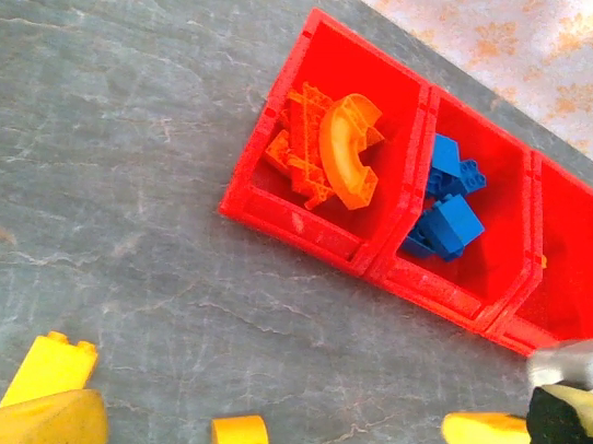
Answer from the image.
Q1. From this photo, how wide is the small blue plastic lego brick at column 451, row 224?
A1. 4.4cm.

